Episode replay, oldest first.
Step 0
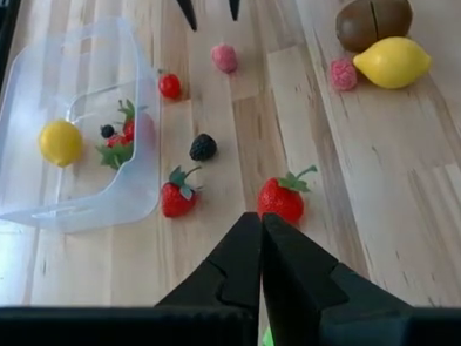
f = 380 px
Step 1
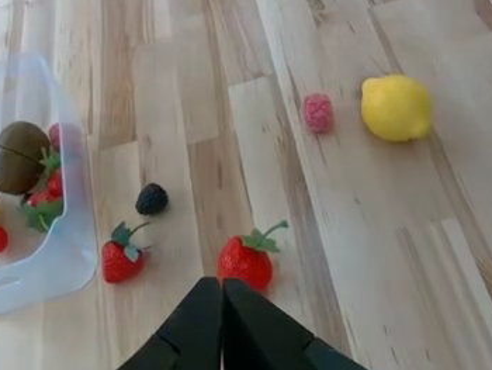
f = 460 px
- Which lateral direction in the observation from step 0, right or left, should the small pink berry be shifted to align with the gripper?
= right
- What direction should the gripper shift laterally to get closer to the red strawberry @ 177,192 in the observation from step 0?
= left
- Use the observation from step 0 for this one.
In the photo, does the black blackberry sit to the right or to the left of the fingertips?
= left
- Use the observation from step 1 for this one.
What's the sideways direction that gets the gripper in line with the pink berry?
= right
